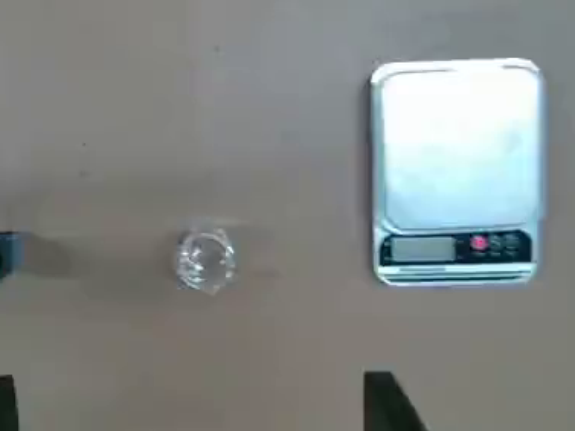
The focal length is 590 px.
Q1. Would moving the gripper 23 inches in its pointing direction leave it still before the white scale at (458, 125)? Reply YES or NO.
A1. NO

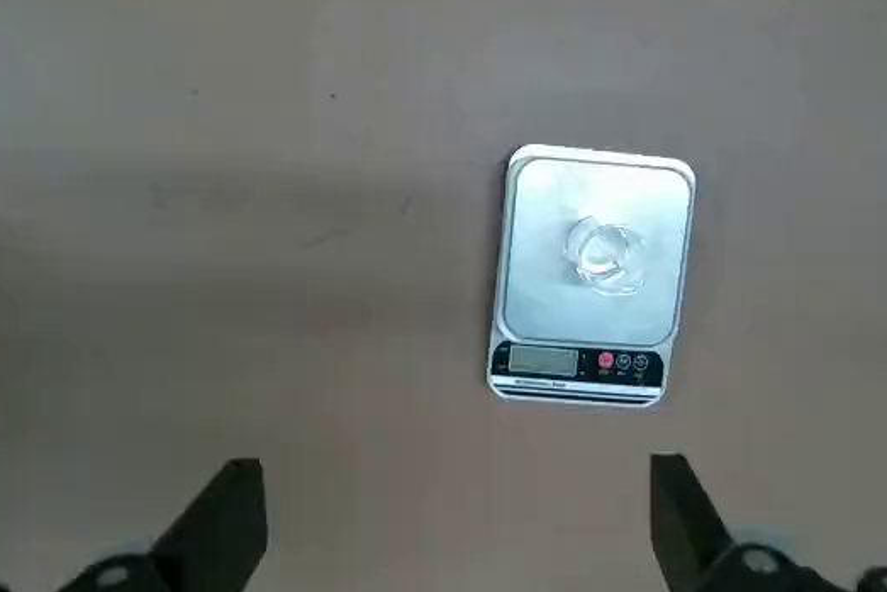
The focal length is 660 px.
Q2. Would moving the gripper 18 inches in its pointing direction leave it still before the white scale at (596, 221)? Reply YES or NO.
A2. NO

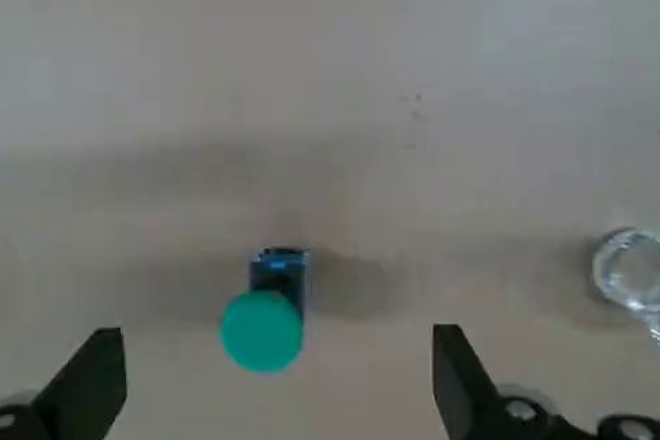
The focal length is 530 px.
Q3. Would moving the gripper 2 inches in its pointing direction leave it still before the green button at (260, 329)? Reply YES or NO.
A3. YES

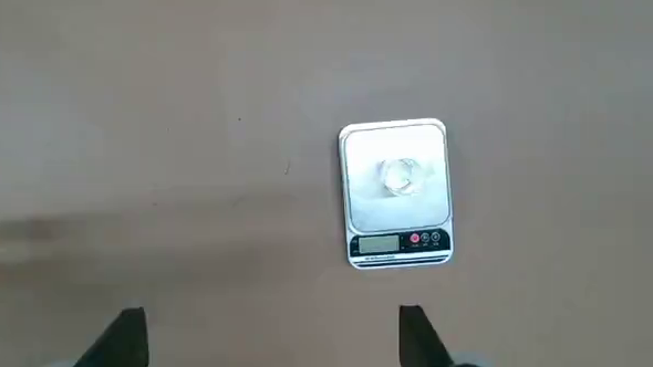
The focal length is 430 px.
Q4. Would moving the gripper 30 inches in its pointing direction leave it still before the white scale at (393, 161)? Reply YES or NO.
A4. NO

